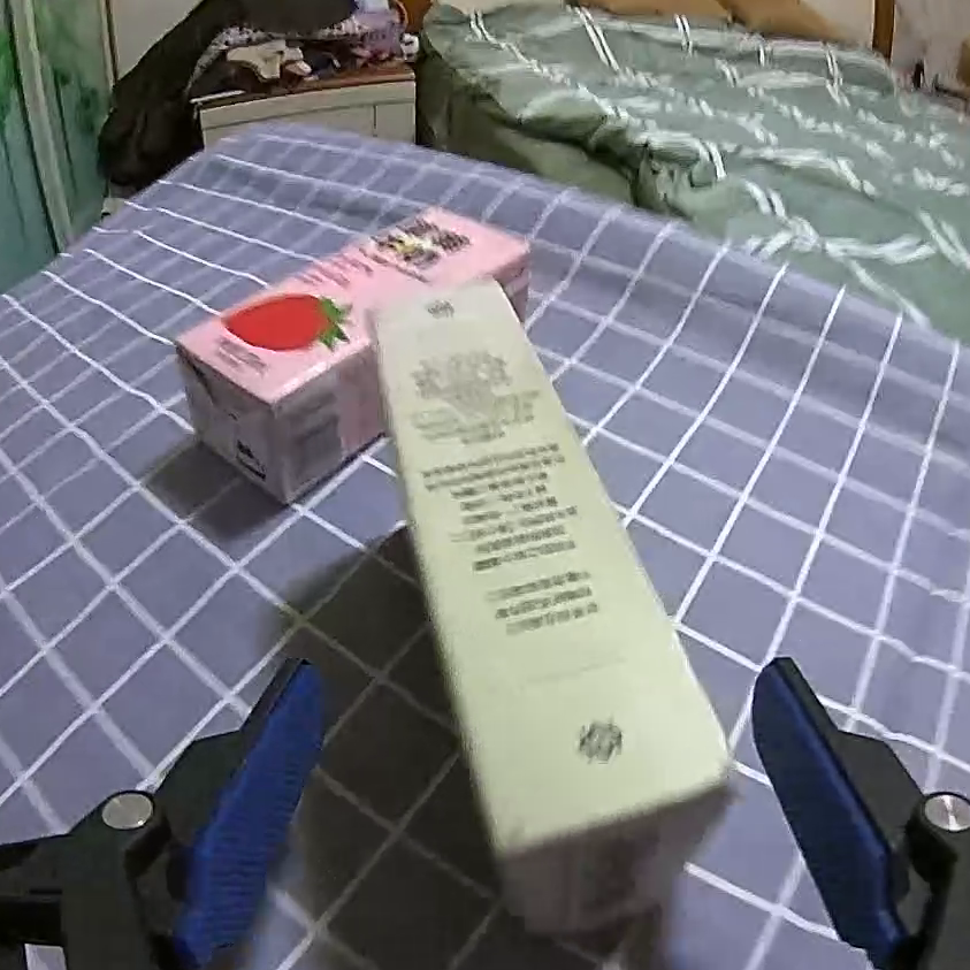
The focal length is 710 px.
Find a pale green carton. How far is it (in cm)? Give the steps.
Location: (533, 544)
Opposite edges: (434, 632), (643, 566)
Apparent span = sqrt((643 - 434)**2 + (632 - 566)**2) = 219 px
Real span ~ 3.0 cm
Depth = focal length * real span / apparent span = 710 * 3.0 / 219 = 9.7 cm
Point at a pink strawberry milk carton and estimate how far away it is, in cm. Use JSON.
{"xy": [343, 349], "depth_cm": 18.7}
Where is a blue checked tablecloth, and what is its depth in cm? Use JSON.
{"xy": [947, 475], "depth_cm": 21.8}
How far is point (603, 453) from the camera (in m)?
0.223
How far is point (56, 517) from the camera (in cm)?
18.8
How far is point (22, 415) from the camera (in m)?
0.221
